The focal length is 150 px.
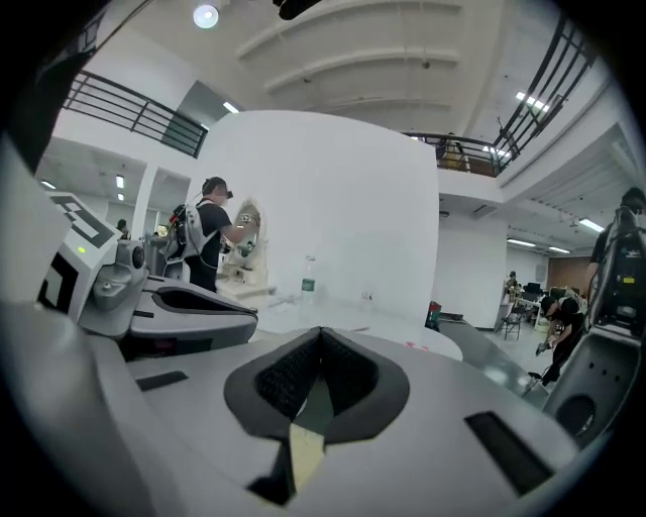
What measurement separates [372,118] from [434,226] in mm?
4427

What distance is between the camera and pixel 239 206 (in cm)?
153.7

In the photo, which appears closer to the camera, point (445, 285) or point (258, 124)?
point (258, 124)

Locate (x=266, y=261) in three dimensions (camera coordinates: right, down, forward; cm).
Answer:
(-51.9, 6.0, 132.7)

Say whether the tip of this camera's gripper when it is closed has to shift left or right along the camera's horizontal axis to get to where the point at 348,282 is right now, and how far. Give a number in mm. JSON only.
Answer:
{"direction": "right", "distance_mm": 175}

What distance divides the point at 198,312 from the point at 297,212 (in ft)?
3.981

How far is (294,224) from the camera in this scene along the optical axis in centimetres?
123.8

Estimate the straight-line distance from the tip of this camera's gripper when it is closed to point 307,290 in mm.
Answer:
890

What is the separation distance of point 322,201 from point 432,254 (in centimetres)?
86.7

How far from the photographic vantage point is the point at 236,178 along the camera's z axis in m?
1.618

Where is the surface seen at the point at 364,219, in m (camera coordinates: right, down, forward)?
(0.279, -0.240, 1.021)

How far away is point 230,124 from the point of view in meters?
1.926

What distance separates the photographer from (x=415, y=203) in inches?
35.31

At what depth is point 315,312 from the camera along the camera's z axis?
0.861 m

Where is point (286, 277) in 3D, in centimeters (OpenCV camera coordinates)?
(-31.8, 19.0, 123.6)

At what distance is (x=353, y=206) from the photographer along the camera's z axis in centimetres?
105.7

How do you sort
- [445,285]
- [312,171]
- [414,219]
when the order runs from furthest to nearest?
1. [445,285]
2. [312,171]
3. [414,219]

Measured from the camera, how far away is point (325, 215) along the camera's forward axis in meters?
1.136

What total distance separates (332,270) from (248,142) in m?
1.957

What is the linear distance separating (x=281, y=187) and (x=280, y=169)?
215 mm

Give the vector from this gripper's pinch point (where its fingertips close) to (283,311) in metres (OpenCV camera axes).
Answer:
(-0.221, 0.263, 0.691)

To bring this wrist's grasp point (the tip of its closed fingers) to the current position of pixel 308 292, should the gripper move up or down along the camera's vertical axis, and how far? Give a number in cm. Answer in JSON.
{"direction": "down", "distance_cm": 19.5}

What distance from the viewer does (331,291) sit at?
107.9cm

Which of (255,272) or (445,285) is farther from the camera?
(445,285)

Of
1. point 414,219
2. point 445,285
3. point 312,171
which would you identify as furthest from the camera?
point 445,285

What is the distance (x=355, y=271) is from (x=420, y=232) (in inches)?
19.47
